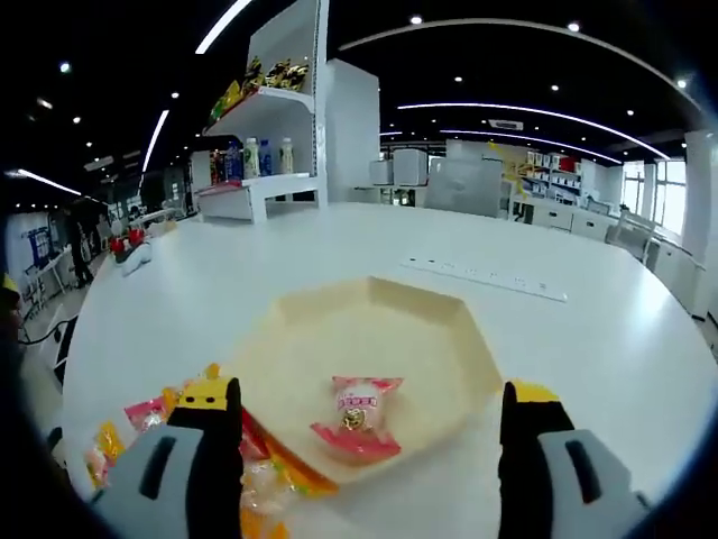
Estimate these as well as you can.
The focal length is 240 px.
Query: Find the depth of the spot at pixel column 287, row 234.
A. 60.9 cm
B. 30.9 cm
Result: A.
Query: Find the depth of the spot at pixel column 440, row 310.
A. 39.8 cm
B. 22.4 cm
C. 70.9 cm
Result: B.
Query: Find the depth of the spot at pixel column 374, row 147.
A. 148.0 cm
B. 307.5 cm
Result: B.
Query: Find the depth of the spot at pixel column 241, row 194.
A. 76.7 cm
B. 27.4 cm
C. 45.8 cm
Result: A.
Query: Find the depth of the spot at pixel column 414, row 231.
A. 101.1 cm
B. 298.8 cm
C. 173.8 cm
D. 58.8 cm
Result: D.
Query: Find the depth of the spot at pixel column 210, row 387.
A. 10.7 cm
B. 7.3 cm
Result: B.
